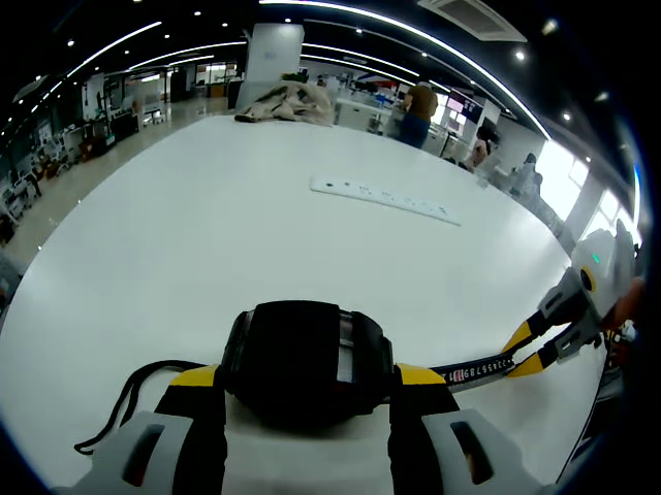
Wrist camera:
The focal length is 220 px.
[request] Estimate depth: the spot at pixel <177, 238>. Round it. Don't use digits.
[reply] Twenty-one centimetres.
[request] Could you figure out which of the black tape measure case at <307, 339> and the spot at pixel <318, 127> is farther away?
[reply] The spot at pixel <318, 127>.
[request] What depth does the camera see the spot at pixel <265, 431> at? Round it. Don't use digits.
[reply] Eleven centimetres.
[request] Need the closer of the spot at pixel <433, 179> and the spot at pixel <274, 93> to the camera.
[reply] The spot at pixel <433, 179>.
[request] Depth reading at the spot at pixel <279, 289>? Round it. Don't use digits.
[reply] Nineteen centimetres.
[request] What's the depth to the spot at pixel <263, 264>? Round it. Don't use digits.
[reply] Twenty-one centimetres.
